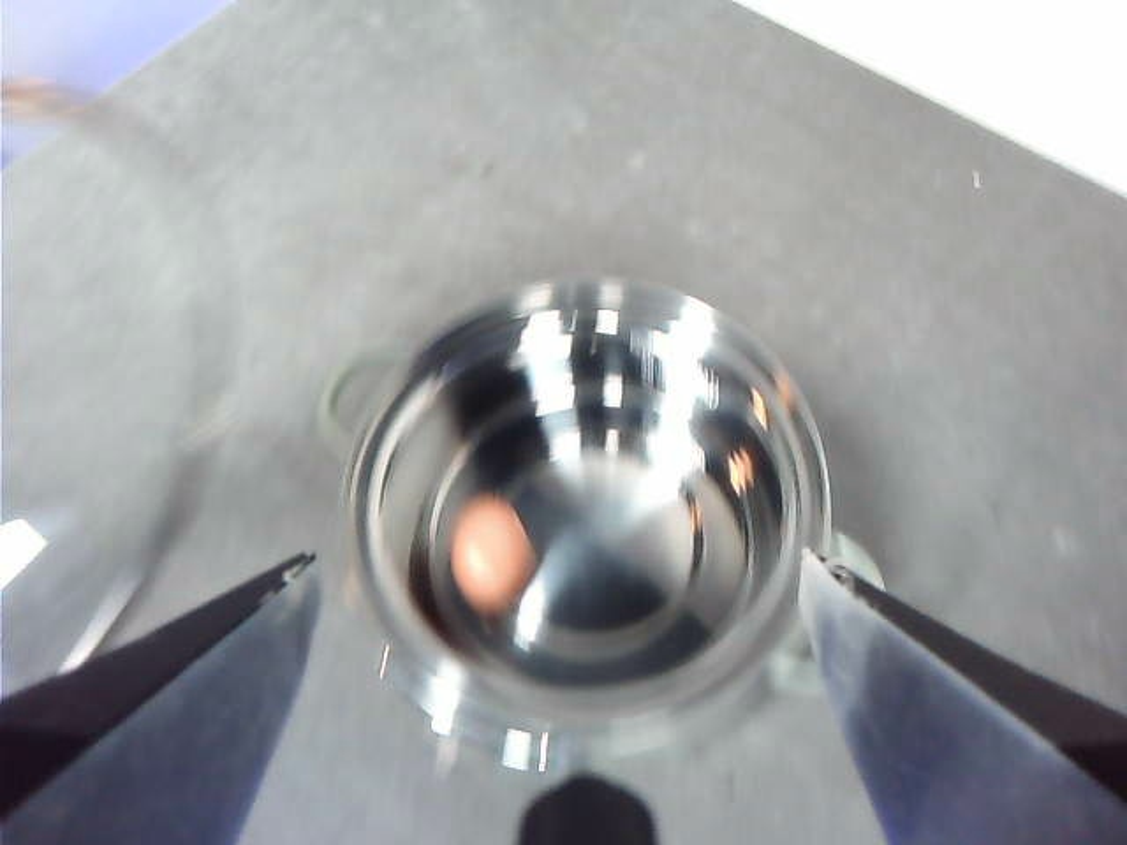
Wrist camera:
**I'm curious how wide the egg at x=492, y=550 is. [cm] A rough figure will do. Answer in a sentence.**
From the image, the width of the egg at x=492, y=550 is estimated at 5 centimetres.

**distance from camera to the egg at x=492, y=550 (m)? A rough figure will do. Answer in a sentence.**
Along the camera's viewing axis, the egg at x=492, y=550 is 0.44 metres out.

